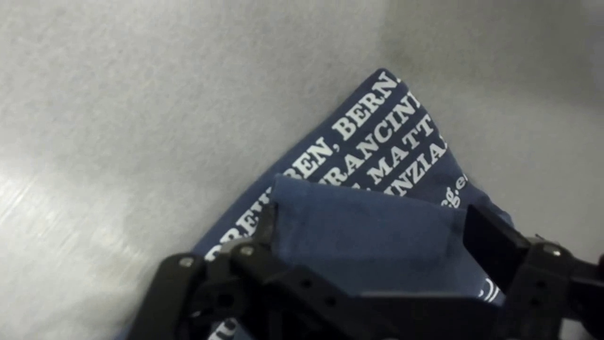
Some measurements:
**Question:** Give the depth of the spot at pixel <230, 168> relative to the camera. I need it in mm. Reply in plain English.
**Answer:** The spot at pixel <230, 168> appears at a camera distance of 168 mm.

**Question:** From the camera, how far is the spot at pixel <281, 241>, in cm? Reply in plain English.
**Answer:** The estimated depth of the spot at pixel <281, 241> from the camera is 16.3 cm.

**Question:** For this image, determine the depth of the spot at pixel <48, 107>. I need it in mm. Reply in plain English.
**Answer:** The distance between the lens and the spot at pixel <48, 107> is 139 mm.

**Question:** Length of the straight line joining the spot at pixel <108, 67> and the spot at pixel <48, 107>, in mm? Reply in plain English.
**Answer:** The spot at pixel <108, 67> and the spot at pixel <48, 107> sit about 28 mm from each other.

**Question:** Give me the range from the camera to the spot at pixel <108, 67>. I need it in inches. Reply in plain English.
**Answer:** The estimated depth of the spot at pixel <108, 67> from the camera is 5.7 in.

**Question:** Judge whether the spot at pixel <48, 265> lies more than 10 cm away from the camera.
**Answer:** Yes

